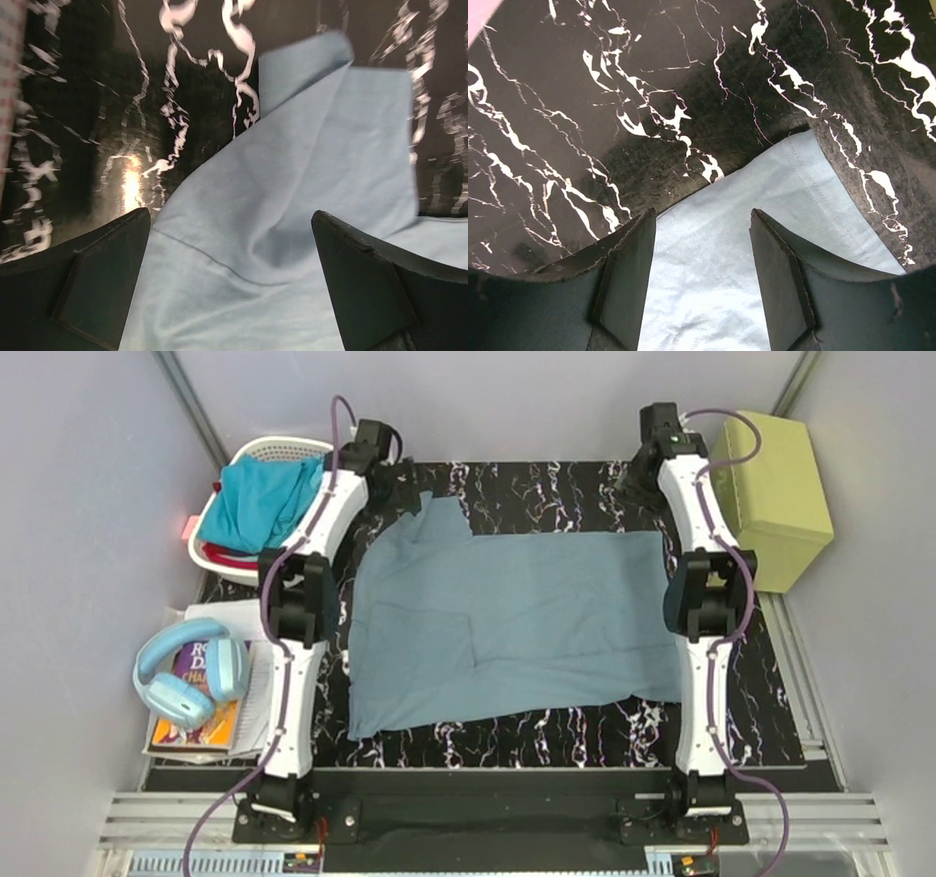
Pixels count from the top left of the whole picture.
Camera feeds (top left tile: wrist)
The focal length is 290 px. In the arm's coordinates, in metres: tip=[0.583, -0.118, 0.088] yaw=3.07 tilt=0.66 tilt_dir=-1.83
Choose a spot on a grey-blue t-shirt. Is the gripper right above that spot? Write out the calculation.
Grey-blue t-shirt: at (293, 220)
Going straight down, the gripper lands at: (220, 185)
Offset right in the picture ≈ 0.057 m
Offset up in the picture ≈ -0.030 m
Picture right, in the arm's axes = (cos(yaw), sin(yaw)) = (cos(3.07), sin(3.07)) = (-0.997, 0.072)
Picture up, in the arm's axes = (-sin(yaw), cos(yaw)) = (-0.072, -0.997)
Move = offset right × picture right + offset up × picture up = 0.057 × (-0.997, 0.072) + (-0.030) × (-0.072, -0.997) = (-0.055, 0.034) m
Goal = tip + move = (0.583, -0.118) + (-0.055, 0.034) = (0.528, -0.084) m
Distance to move = √((-0.055)² + 0.034²) = 0.065 m
Lined up (within 0.02 m)? 0.065 ≥ 0.02, so no
